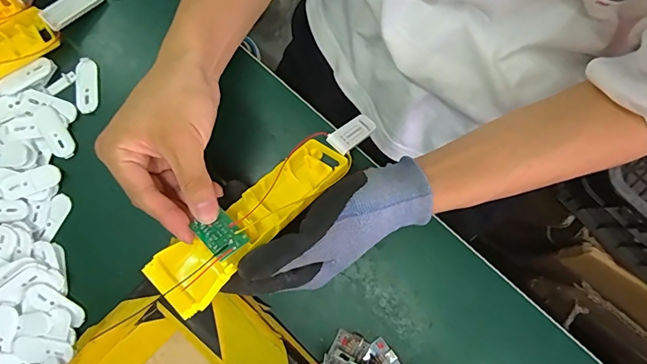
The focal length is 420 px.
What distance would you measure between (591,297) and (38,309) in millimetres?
578

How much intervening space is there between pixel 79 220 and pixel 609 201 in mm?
560

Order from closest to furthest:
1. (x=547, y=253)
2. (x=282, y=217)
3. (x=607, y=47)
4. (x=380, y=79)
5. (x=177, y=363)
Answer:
(x=282, y=217), (x=177, y=363), (x=607, y=47), (x=380, y=79), (x=547, y=253)

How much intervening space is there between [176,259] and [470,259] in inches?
8.95

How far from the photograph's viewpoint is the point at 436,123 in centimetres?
46.8

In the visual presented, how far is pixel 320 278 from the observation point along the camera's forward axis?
0.29 m

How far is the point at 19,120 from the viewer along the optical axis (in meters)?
0.37

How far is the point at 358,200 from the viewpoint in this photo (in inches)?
10.81

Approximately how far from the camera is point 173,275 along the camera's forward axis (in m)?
0.29

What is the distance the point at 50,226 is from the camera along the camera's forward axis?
365mm

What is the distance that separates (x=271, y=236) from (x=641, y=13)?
13.05 inches

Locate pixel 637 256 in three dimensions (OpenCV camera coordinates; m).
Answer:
(0.388, 0.092, 0.520)

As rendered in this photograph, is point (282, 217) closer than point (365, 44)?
Yes

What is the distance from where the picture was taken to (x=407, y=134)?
1.527ft

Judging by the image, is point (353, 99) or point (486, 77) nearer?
point (486, 77)

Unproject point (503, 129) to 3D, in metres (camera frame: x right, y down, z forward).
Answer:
(0.141, -0.041, 0.330)

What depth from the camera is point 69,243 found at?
363mm

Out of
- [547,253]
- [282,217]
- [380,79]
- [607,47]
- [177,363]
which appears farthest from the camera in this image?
[547,253]

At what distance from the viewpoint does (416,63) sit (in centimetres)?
39.5

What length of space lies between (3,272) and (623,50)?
549 mm

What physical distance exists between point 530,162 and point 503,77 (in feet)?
0.34

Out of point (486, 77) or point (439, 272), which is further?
point (486, 77)

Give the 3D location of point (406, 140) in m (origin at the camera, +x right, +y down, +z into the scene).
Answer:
(0.093, -0.046, 0.470)
